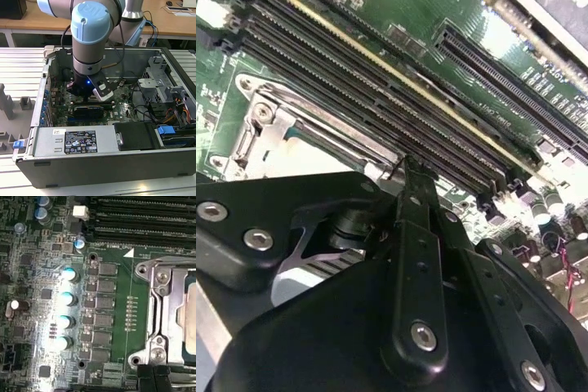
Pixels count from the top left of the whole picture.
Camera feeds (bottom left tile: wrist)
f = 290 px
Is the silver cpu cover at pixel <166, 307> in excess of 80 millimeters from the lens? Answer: Yes
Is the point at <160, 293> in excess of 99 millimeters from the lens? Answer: Yes
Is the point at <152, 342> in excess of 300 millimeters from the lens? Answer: No
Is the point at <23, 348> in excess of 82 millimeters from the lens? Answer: Yes
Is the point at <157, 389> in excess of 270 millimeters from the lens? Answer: No
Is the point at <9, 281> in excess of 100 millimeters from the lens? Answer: Yes
